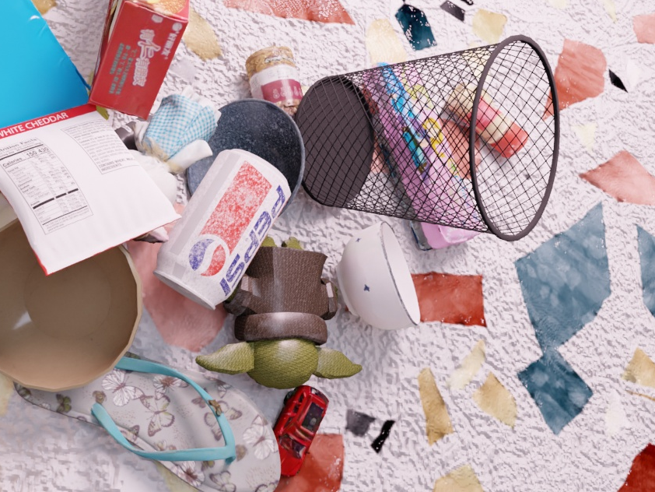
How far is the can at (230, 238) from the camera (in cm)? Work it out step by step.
Endpoints: (262, 158), (180, 294)
Physical size: about 14.7 cm
Apparent size = sqrt((262 - 180)^2 + (294 - 158)^2) = 159 px
Focal length: about 710 px
Depth = focal length * physical size / apparent size = 710 * 14.7 / 159 = 65.6 cm
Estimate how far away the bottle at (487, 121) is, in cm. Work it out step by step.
Endpoints: (453, 89), (517, 152)
Physical size: about 11.3 cm
Apparent size = sqrt((517 - 453)^2 + (152 - 89)^2) = 90 px
Depth = focal length * physical size / apparent size = 710 * 11.3 / 90 = 89.1 cm
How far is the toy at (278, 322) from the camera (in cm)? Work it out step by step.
Endpoints: (199, 365), (360, 365)
Physical size: about 16.0 cm
Apparent size = 360 - 199 = 161 px
Depth = focal length * physical size / apparent size = 710 * 16.0 / 161 = 70.6 cm
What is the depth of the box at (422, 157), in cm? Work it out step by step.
Endpoints: (388, 65), (461, 243)
Physical size: about 23.0 cm
Apparent size = sqrt((461 - 388)^2 + (243 - 65)^2) = 192 px
Depth = focal length * physical size / apparent size = 710 * 23.0 / 192 = 85.1 cm
